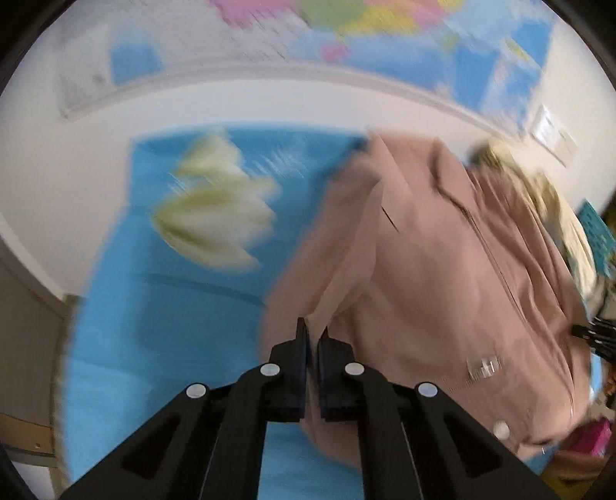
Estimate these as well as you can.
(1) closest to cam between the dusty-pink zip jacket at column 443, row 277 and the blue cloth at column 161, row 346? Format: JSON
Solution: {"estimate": "blue cloth"}
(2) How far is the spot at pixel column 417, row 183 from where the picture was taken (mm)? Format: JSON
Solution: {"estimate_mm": 319}
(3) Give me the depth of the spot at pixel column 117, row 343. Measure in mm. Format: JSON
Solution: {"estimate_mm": 152}
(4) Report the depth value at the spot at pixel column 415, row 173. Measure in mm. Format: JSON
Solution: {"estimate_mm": 327}
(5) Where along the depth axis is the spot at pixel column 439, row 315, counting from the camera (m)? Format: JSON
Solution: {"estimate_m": 0.19}
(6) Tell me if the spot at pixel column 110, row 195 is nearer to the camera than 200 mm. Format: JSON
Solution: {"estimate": false}
